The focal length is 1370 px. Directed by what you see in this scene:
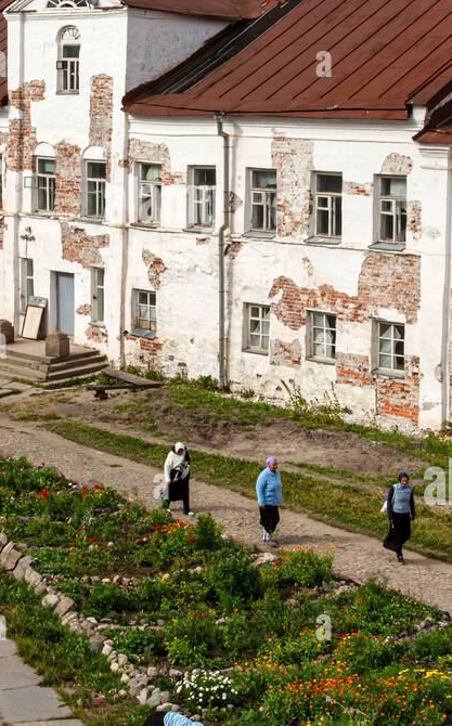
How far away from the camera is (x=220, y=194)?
2717 cm

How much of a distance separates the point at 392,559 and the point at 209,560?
2.57m

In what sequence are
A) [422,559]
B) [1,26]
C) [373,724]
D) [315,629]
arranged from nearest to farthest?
[373,724], [315,629], [422,559], [1,26]

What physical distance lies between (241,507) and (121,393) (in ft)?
26.4

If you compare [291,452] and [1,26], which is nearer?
[291,452]

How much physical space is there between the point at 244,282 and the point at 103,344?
4.42 metres

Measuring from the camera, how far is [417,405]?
24.3 m

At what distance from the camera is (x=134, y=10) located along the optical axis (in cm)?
2825

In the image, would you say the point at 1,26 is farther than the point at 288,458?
Yes

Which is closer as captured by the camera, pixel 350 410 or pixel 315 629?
pixel 315 629

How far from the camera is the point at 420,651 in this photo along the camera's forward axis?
14065 mm

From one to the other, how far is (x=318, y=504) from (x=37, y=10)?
14901 mm

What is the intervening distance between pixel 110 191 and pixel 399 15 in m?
7.10

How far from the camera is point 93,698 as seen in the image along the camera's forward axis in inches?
518

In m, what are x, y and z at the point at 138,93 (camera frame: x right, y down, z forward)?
(-1.85, -5.70, 28.59)

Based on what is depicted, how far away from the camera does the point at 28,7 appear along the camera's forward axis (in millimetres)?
30095

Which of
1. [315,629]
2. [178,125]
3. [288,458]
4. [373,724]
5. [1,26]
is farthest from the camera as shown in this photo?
[1,26]

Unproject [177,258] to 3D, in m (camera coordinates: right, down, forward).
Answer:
(-1.00, -2.15, 28.06)

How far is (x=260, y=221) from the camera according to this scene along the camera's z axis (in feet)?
88.2

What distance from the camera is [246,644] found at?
46.9 feet

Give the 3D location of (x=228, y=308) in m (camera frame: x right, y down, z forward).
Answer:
(0.04, -1.09, 27.26)

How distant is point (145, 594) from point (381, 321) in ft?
34.5

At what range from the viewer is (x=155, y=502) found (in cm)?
1999
